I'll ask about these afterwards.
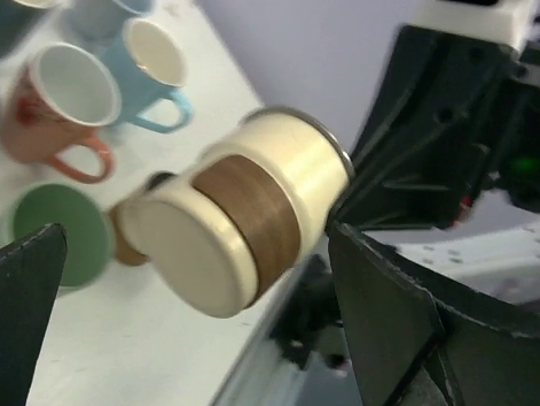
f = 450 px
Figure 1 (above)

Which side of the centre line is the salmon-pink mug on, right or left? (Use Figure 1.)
Left
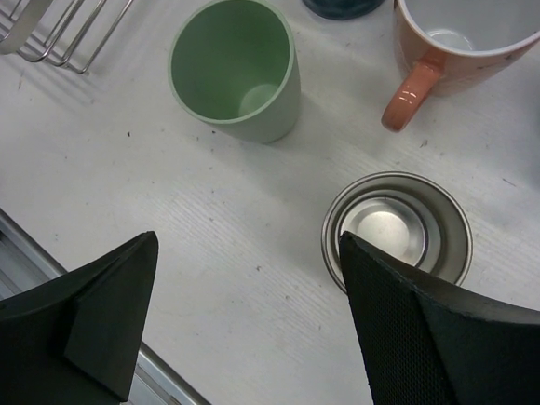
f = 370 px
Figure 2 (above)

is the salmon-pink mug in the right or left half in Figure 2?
Right
